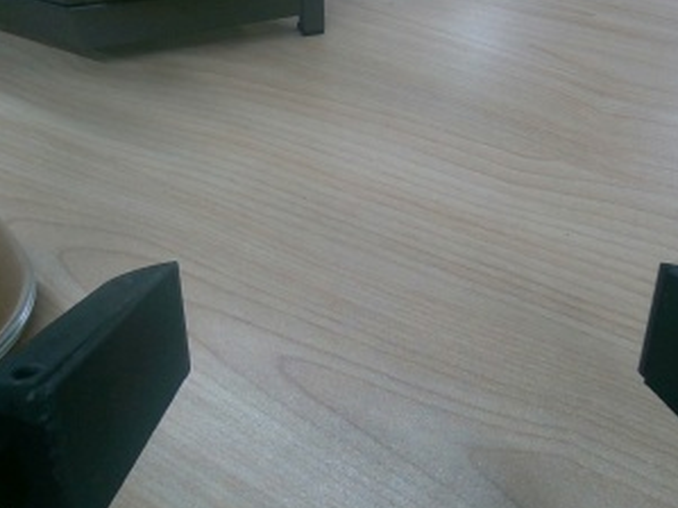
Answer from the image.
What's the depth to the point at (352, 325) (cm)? 10.7
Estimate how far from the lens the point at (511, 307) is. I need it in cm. 10.9
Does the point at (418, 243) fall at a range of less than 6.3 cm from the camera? No.
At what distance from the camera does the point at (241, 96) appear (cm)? 17.0
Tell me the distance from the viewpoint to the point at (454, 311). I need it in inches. 4.3
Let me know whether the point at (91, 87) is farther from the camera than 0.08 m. Yes.
